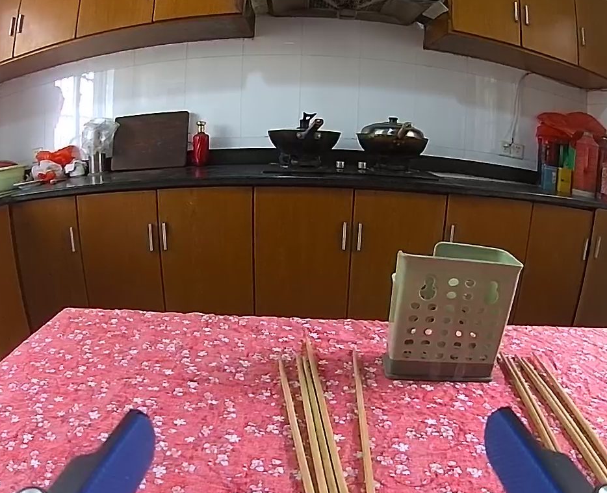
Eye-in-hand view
distance from the pale green perforated utensil holder at (452, 316) to the spot at (568, 227) is roughly 1.61 metres
In this image, the depth of the pale green perforated utensil holder at (452, 316) is roughly 0.40 metres.
The spot at (399, 329) appears at a camera distance of 0.41 metres.
The estimated depth of the spot at (568, 227) from the camera is 1.58 metres.
